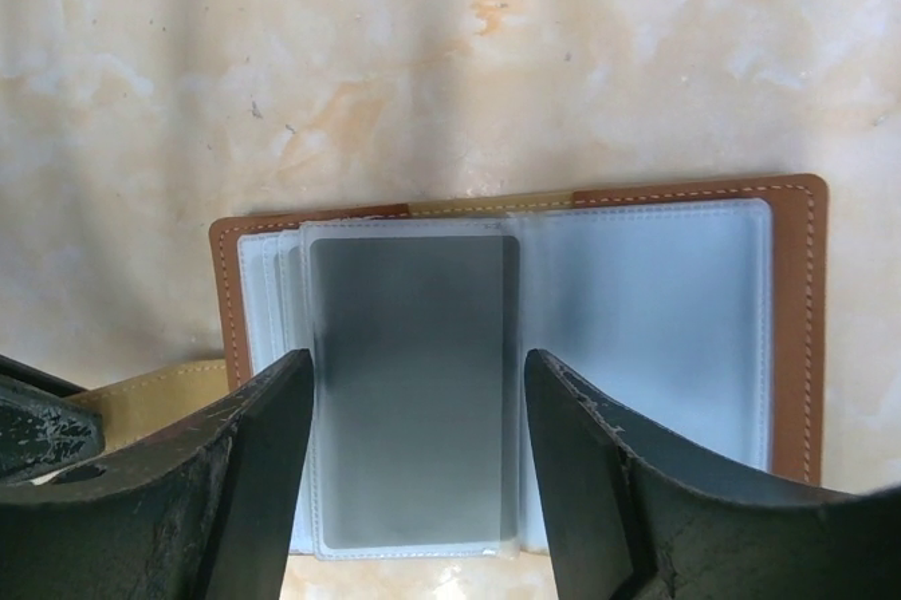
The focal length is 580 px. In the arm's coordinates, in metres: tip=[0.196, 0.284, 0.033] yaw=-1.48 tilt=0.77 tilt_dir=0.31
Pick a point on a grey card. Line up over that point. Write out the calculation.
Grey card: pixel (413, 359)
Where the gripper would land: (424, 357)
Offset right in the image ≈ -0.002 m
Offset up in the image ≈ -0.001 m
Image right, in the arm's axes = (cos(yaw), sin(yaw)) = (cos(-1.48), sin(-1.48)) = (0.091, -0.996)
Image up, in the arm's axes = (-sin(yaw), cos(yaw)) = (0.996, 0.091)
Move = offset right · image right + offset up · image up = -0.002 · (0.091, -0.996) + (-0.001) · (0.996, 0.091) = (-0.001, 0.002) m
Goal = tip + move = (0.196, 0.284) + (-0.001, 0.002) = (0.195, 0.286) m
Length of the move = √((-0.001)² + 0.002²) = 0.002 m
Lined up before the move (within 0.02 m)? 0.002 < 0.02, so yes
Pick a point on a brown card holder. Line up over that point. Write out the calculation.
Brown card holder: pixel (657, 319)
Where the gripper would land: (424, 357)
Offset right in the image ≈ 0.060 m
Offset up in the image ≈ 0.011 m
Image right, in the arm's axes = (cos(yaw), sin(yaw)) = (cos(-1.48), sin(-1.48)) = (0.091, -0.996)
Image up, in the arm's axes = (-sin(yaw), cos(yaw)) = (0.996, 0.091)
Move = offset right · image right + offset up · image up = 0.060 · (0.091, -0.996) + 0.011 · (0.996, 0.091) = (0.016, -0.059) m
Goal = tip + move = (0.196, 0.284) + (0.016, -0.059) = (0.212, 0.225) m
Length of the move = √(0.016² + (-0.059)²) = 0.061 m
Lined up before the move (within 0.02 m)? 0.061 ≥ 0.02, so no
